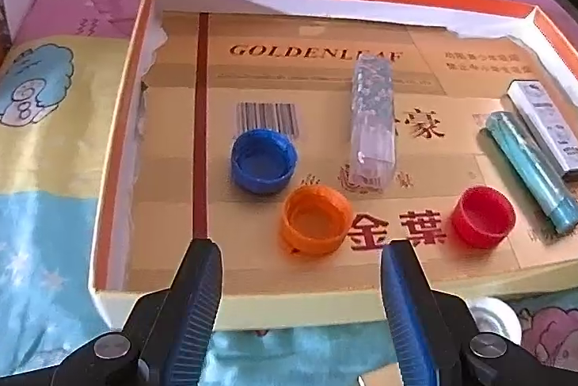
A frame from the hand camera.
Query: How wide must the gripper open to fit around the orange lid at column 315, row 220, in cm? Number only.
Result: 3.1
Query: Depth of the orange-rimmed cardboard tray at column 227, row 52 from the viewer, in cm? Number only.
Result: 30.1
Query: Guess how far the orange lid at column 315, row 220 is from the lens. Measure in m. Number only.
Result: 0.217
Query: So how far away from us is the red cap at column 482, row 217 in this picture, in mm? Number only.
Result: 232
